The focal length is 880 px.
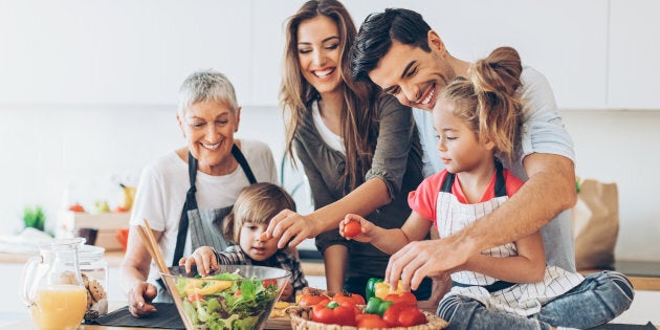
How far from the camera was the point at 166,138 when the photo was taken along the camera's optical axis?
13.6ft

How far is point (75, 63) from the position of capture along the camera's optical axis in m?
3.77

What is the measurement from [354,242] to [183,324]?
0.74 meters

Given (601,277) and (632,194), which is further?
(632,194)

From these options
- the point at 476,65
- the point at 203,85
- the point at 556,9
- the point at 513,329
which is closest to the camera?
the point at 513,329

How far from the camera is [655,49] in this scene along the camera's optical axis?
336 centimetres

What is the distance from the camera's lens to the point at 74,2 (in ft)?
12.3

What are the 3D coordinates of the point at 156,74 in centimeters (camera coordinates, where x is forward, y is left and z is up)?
(370, 73, 38)

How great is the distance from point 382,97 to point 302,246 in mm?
1539

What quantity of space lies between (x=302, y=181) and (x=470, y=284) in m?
1.98

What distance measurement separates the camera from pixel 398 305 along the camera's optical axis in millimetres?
1713

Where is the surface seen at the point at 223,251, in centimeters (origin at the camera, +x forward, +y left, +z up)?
(242, 29, -24)

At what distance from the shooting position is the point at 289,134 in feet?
8.24

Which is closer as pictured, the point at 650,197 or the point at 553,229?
the point at 553,229

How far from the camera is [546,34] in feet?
11.2

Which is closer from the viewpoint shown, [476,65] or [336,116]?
[476,65]

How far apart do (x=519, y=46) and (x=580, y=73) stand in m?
0.26

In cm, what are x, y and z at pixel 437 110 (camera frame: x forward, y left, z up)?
(204, -25, 13)

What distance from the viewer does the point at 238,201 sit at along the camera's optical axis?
2.39 metres

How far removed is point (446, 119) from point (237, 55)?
1764mm

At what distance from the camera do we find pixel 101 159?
420cm

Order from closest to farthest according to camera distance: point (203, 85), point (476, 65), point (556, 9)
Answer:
point (476, 65)
point (203, 85)
point (556, 9)

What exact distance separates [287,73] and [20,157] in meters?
2.31
